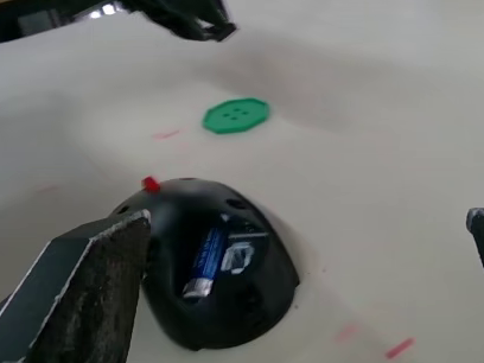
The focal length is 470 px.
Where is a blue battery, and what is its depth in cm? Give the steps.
Pixel: (207, 252)
Edges: (193, 298), (221, 229)
Size in the image = √((221 − 193)² + (298 − 229)²) = 74 px
True size ≈ 3.0 cm
Depth = focal length × true size / size in the image = 470 × 3.0 / 74 = 19.1 cm
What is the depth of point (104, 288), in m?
0.075
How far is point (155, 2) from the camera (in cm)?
26.3
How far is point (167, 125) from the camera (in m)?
0.340
